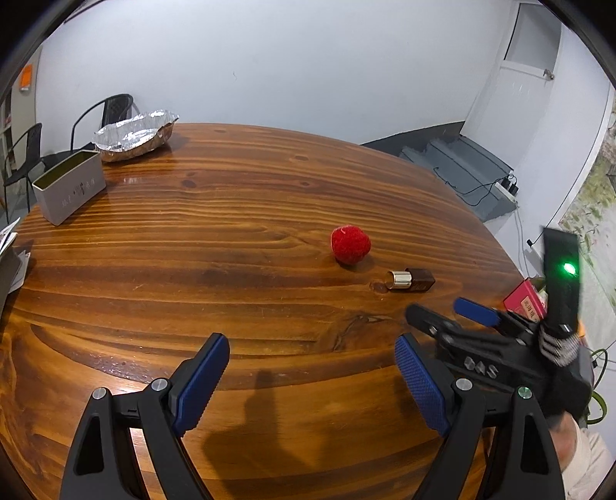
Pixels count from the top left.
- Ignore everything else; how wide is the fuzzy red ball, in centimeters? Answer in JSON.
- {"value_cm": 3.9}
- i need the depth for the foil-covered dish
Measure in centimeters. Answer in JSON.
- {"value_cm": 35.5}
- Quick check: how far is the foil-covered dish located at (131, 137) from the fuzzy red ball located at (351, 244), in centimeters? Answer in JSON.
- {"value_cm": 54.0}
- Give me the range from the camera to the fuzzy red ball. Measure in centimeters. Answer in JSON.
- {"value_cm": 22.1}
